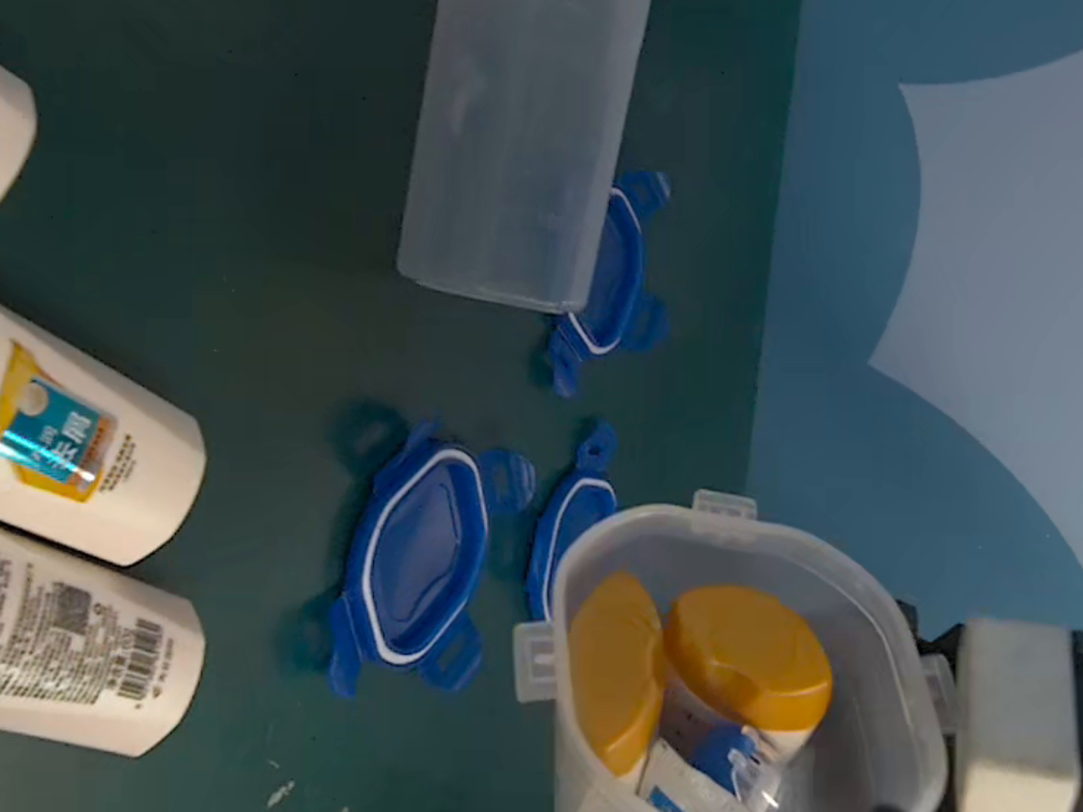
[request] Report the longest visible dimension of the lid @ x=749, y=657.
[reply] 3.9 cm.
